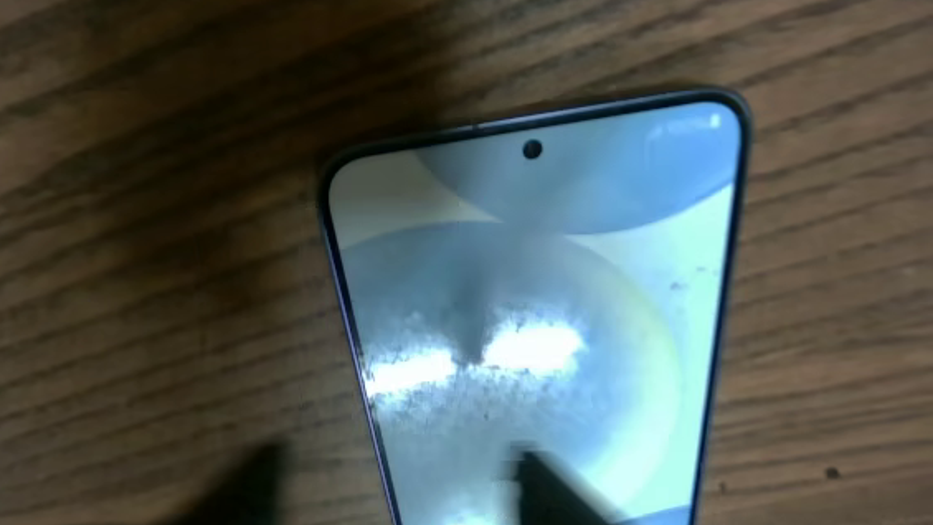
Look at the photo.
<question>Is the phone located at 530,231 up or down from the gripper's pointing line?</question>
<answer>up</answer>
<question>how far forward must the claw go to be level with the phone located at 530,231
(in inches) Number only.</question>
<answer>0.9</answer>
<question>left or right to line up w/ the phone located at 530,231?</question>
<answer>right</answer>
